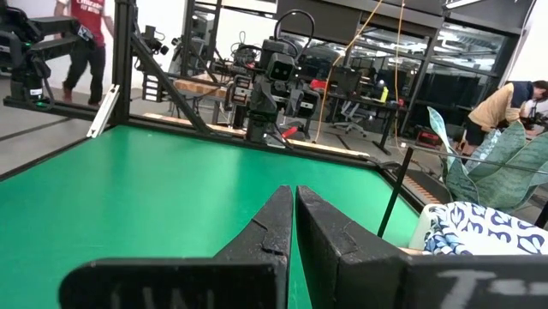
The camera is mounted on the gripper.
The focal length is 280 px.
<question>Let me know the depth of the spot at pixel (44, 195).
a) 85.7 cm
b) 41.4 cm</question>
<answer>b</answer>
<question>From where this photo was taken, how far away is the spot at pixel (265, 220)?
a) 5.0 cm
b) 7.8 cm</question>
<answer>b</answer>
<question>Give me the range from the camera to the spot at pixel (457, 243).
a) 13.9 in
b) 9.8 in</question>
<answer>b</answer>
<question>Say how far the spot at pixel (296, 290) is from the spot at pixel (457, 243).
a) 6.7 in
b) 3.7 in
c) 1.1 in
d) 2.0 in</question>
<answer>a</answer>
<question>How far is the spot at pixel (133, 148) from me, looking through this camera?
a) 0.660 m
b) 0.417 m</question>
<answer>a</answer>
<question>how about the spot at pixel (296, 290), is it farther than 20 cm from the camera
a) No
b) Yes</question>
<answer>b</answer>
